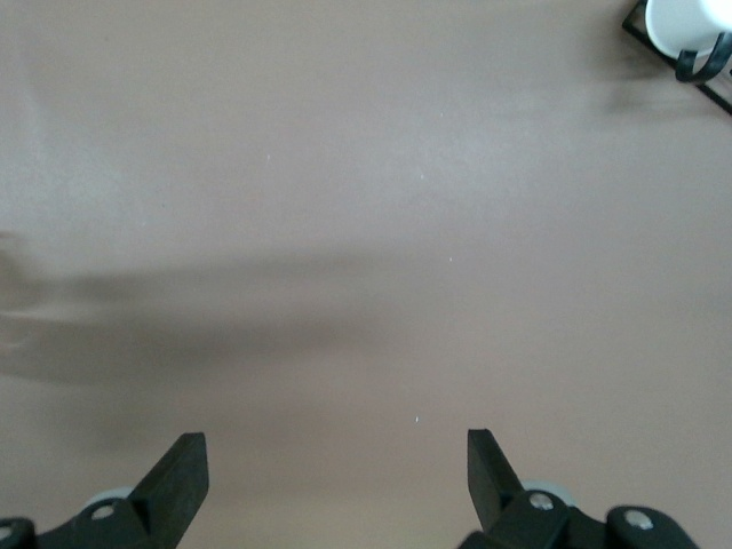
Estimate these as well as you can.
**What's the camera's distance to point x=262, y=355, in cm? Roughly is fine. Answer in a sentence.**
Seen from the camera, point x=262, y=355 lies at a depth of 61 cm.

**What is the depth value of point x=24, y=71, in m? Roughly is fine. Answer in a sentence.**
From where the picture was taken, point x=24, y=71 is about 0.56 m away.

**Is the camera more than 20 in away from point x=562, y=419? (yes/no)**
Yes

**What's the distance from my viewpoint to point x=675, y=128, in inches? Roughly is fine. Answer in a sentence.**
Point x=675, y=128 lies at roughly 21 in from the camera.

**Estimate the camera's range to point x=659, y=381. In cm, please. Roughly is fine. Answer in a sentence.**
Point x=659, y=381 appears at a camera distance of 59 cm.

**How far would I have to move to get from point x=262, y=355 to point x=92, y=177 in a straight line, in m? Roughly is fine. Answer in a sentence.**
The direct distance between point x=262, y=355 and point x=92, y=177 works out to 0.32 m.

